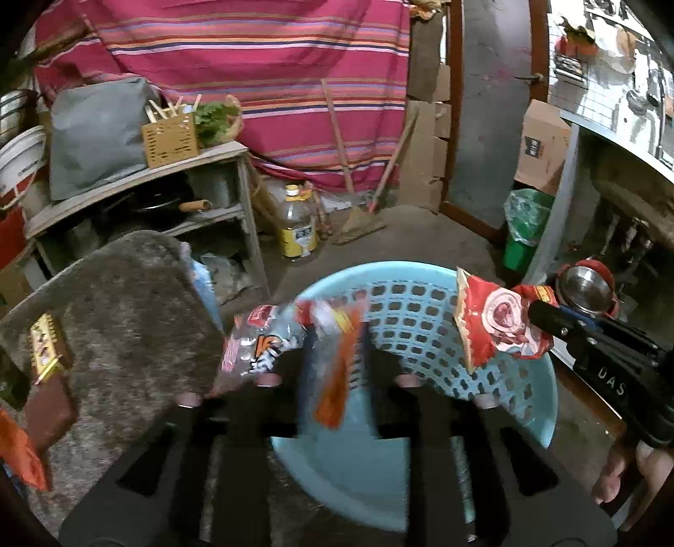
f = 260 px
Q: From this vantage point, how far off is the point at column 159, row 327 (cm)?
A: 20.1
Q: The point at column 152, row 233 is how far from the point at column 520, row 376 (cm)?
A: 55.2
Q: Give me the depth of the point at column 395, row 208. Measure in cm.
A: 157.6
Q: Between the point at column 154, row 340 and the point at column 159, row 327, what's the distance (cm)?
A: 1.7
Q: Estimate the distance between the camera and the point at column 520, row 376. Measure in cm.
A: 19.2
